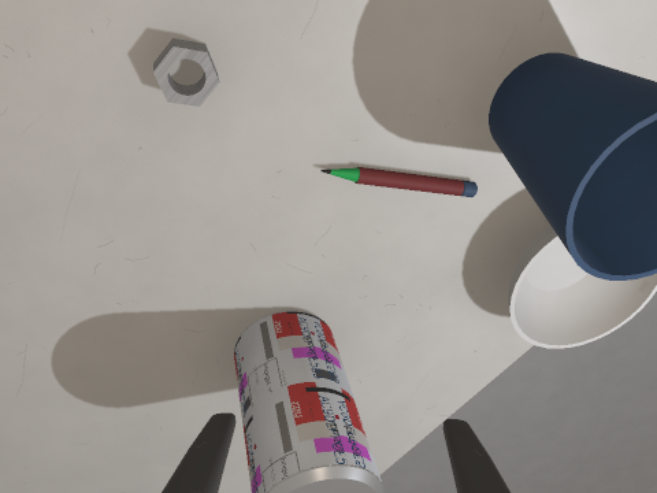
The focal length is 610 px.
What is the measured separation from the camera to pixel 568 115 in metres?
0.264

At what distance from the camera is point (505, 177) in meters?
0.361

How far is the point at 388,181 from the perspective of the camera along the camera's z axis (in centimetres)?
33.3

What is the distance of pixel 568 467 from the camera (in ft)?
5.975

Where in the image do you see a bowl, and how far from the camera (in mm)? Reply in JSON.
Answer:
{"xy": [570, 297], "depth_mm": 420}

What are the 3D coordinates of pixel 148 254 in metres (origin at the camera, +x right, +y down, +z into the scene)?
(-0.100, 0.004, 0.336)

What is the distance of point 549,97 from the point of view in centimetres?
28.2

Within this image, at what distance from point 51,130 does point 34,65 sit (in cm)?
3.2

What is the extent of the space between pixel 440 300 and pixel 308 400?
0.428 ft

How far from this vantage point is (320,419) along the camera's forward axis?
0.309m

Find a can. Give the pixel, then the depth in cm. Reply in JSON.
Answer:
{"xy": [300, 410], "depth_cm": 31.3}

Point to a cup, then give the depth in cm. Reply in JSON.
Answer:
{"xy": [641, 180], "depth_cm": 30.8}

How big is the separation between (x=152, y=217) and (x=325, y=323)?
0.129 m

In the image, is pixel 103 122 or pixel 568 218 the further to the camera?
pixel 103 122

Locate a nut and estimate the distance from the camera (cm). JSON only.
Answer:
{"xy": [185, 91], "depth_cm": 28.2}

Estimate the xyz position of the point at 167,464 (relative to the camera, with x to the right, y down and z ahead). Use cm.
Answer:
(-11.7, 15.9, 44.0)

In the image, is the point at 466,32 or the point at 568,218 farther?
the point at 466,32

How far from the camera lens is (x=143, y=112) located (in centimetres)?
29.1

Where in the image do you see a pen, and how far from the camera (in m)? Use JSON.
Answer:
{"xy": [405, 181], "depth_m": 0.336}

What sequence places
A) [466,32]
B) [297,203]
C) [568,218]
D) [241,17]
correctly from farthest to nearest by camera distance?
[297,203], [466,32], [241,17], [568,218]

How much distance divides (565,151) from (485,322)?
0.197 m

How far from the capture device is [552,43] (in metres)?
0.318
